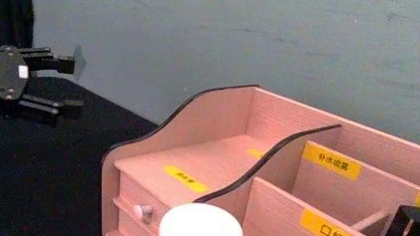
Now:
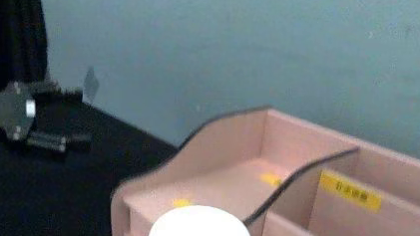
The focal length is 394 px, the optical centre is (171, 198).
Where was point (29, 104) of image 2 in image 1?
[21, 68]
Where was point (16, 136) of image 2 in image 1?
[9, 98]
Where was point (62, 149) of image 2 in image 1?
[54, 113]
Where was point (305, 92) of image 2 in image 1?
[291, 74]
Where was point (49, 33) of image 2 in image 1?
[35, 9]
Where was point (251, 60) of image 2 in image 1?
[240, 42]
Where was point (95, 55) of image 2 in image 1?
[82, 33]
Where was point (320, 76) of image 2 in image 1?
[306, 59]
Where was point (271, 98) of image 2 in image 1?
[258, 79]
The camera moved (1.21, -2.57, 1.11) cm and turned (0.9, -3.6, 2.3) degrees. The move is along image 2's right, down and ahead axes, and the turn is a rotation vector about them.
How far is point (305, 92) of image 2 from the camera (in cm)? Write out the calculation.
In image 1: (291, 74)
Lens distortion: small
With the camera's turn undone = (291, 74) rotated by (-0.9, 3.6, -2.3) degrees = (313, 73)
Parallax in y = 73 − 92 = -19 px
Pixels from centre = 73 − 198 = -125 px
Depth = (focal length × move down − pixels from centre × move ahead) / parallax = (394 × (-2.57) − (-125) × 1.11) / (-19) = (-1012.58 − (-138.75)) / (-19) = -873.83 / (-19) = 46.0 cm
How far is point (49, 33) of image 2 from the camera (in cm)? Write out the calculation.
In image 1: (35, 9)
Lens distortion: small
With the camera's turn undone = (35, 9) rotated by (-0.9, 3.6, -2.3) degrees = (56, 25)
Parallax in y = 25 − 33 = -8 px, too small to triangulate
Estimated depth ≈ 92.6 cm
